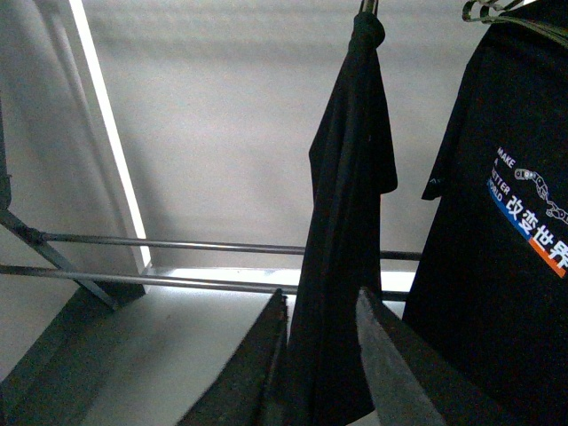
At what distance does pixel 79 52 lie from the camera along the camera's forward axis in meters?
1.21

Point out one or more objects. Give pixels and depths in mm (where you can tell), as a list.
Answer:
- printed T-shirt (510,223): 553 mm
- black garment (346,196)

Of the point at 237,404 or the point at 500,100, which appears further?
the point at 500,100

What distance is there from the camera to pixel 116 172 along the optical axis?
1.46 metres

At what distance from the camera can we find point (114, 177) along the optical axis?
1.47 metres

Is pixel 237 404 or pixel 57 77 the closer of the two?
pixel 237 404

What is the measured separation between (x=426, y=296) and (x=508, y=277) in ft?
0.75

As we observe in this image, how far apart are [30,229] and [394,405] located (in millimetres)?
1406

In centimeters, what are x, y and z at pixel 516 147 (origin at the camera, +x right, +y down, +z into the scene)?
(35.1, -10.6, 53.1)

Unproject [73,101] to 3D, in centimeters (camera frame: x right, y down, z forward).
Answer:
(-79.2, -43.4, 131.2)

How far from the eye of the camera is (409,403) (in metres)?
0.07

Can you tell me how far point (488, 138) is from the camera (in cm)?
60.4

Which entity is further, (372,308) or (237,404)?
(372,308)

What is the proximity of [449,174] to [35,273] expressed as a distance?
1.11 meters

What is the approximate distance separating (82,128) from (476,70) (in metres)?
1.36

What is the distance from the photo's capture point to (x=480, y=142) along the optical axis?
62.2 cm

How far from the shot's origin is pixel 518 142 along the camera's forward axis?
1.730 feet

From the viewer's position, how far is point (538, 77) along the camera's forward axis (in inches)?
19.10
